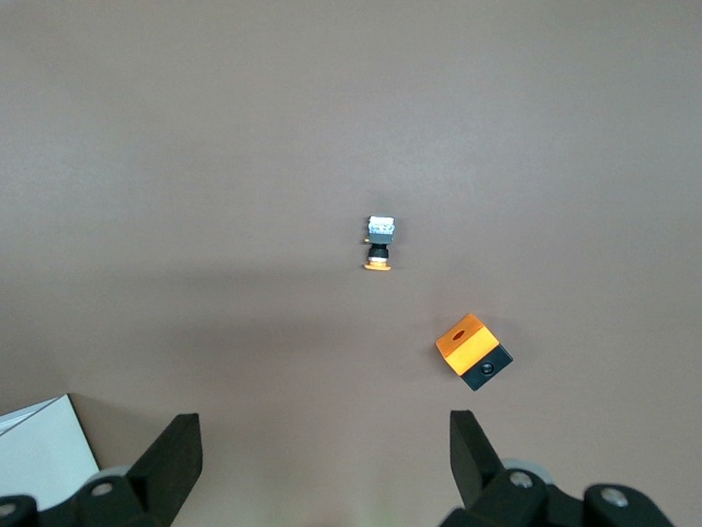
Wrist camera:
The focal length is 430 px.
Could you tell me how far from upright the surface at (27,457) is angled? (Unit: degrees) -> 1°.
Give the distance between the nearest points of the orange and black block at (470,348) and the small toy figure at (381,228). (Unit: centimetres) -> 12.7 cm.
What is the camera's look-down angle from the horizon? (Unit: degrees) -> 82°.
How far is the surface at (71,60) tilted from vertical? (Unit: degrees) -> 90°.
